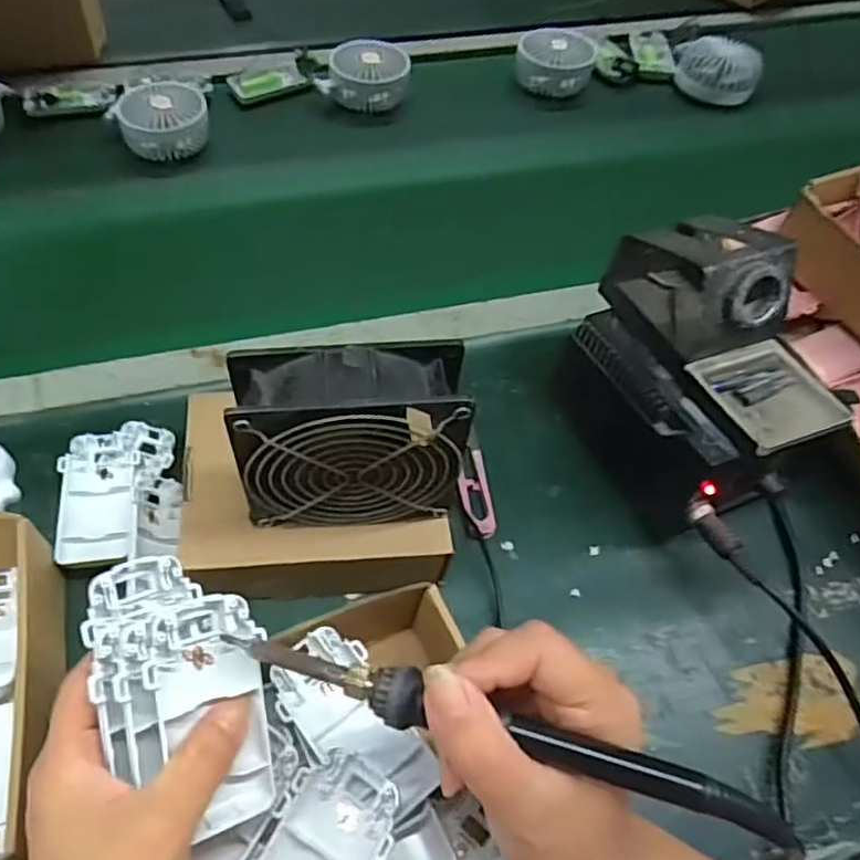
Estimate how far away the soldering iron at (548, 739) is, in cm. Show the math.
Edge pixels: (222, 636), (791, 831)
Actual span parallel to the image plane ≈ 22.1 cm
Apparent span = √((791 − 222)² + (831 − 636)²) = 601 px
Focal length ≈ 670 px
Depth = focal length × actual span ÷ apparent span = 670 × 22.1 ÷ 601 = 24.6 cm
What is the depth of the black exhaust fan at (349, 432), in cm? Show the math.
Edge pixels: (224, 423), (473, 423)
Actual span parallel to the image plane ≈ 13.6 cm
Apparent span = 473 − 224 = 249 px
Depth = focal length × actual span ÷ apparent span = 670 × 13.6 ÷ 249 = 36.6 cm
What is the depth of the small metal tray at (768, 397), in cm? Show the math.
Edge pixels: (684, 368), (852, 417)
Actual span parallel to the image plane ≈ 10.8 cm
Apparent span = √((852 − 684)² + (417 − 368)²) = 175 px
Depth = focal length × actual span ÷ apparent span = 670 × 10.8 ÷ 175 = 41.3 cm
